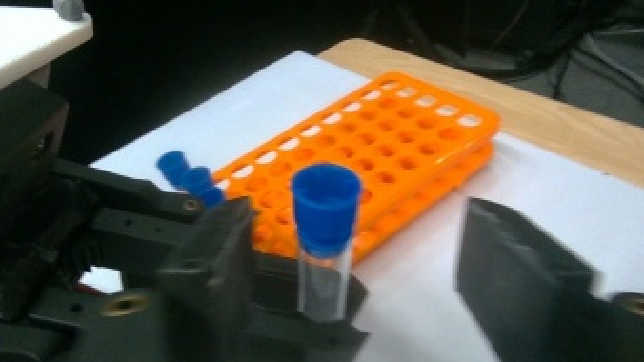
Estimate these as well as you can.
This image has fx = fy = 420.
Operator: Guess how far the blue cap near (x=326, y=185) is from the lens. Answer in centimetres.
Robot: roughly 9.5 centimetres
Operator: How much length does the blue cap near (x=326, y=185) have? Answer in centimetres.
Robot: roughly 2.1 centimetres
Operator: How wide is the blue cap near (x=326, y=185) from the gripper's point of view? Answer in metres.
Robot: roughly 0.014 metres
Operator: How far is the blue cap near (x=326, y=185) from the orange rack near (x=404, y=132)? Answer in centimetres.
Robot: roughly 24.3 centimetres
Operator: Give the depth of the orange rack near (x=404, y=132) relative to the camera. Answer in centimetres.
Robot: roughly 32.3 centimetres
